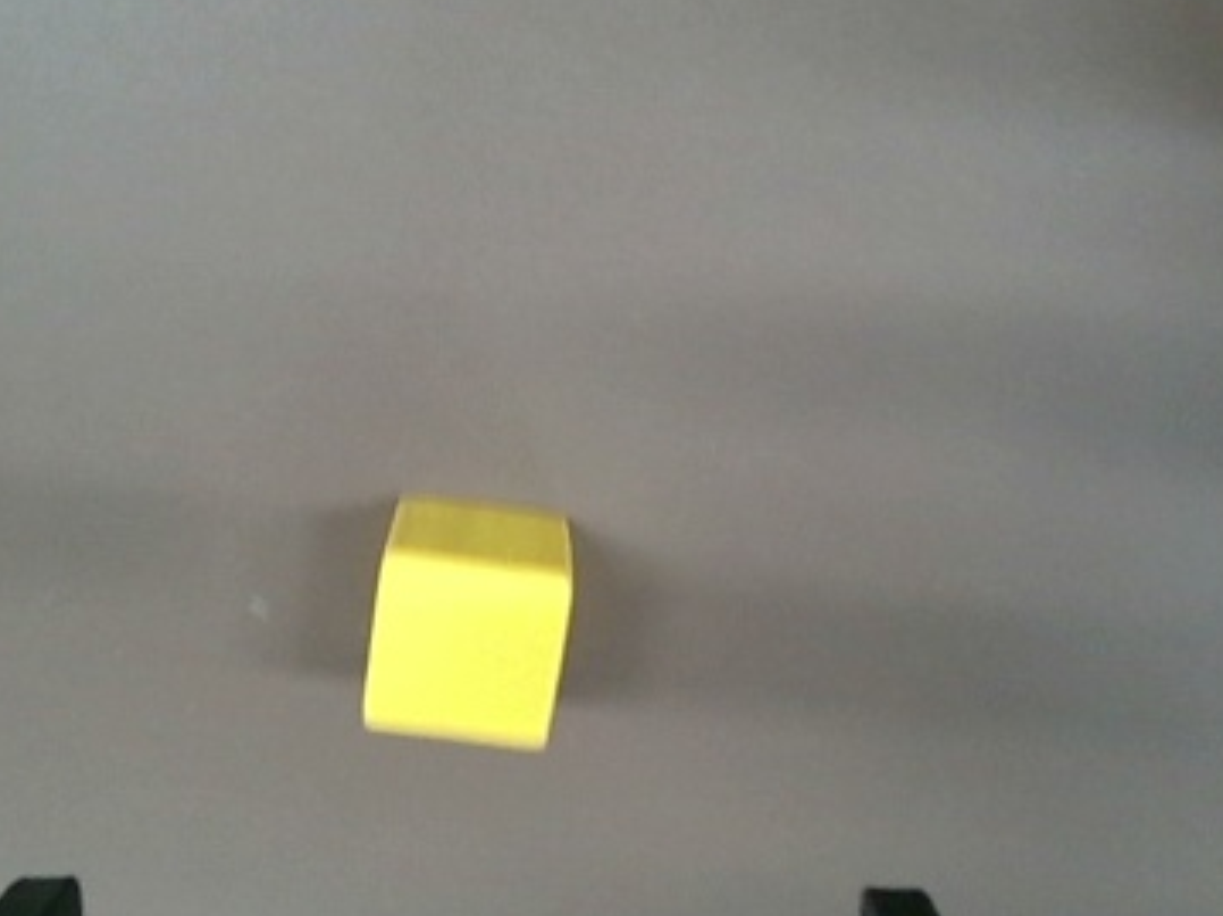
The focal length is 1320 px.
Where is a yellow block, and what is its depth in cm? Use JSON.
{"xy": [475, 573], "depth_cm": 33.5}
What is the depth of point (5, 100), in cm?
34.9
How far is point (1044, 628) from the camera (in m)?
0.399
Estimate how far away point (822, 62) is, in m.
0.352
